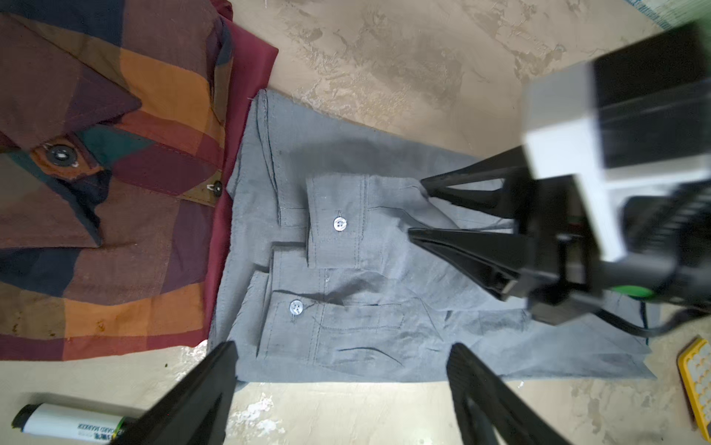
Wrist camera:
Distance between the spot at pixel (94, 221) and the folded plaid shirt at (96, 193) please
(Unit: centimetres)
That's roughly 1.8 cm.

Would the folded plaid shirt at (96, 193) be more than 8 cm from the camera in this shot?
Yes

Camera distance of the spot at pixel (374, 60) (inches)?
Maybe 11.2 in.

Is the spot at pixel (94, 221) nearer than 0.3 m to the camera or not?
Yes

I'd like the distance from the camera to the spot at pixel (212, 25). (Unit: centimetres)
Maybe 17.8 cm.

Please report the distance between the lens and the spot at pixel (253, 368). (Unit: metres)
Roughly 0.216 m.

